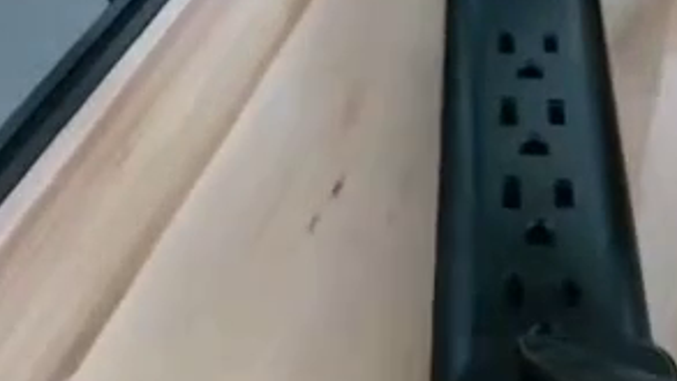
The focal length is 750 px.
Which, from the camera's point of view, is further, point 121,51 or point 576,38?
point 121,51

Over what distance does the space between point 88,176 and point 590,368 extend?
7.70 inches

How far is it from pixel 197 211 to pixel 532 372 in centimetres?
16.1

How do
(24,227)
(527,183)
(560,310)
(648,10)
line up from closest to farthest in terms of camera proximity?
(560,310), (527,183), (24,227), (648,10)

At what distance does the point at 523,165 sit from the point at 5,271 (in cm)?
14.9

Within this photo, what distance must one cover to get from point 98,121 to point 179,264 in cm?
6.8

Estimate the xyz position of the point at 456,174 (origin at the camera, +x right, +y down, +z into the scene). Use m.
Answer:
(0.031, -0.004, 0.193)

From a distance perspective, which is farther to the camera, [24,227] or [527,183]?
[24,227]

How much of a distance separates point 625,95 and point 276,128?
0.117 meters

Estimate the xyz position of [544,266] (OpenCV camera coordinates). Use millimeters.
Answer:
(48, 18, 169)

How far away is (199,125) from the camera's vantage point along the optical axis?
25.5 centimetres

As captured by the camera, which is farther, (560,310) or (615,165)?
(615,165)

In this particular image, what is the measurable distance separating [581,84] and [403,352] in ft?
0.292

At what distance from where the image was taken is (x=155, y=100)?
0.867ft

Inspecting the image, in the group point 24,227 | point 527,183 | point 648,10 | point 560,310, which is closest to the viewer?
point 560,310

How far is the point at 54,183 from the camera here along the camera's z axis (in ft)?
0.804

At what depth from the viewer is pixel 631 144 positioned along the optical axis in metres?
0.232

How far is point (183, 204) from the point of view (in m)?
0.235

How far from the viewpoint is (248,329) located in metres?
0.205

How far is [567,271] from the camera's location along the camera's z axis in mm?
168

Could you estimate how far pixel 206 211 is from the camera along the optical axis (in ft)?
0.763

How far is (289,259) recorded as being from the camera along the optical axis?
218 millimetres

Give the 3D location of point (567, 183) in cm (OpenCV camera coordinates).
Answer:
(5.8, -0.2, 18.5)
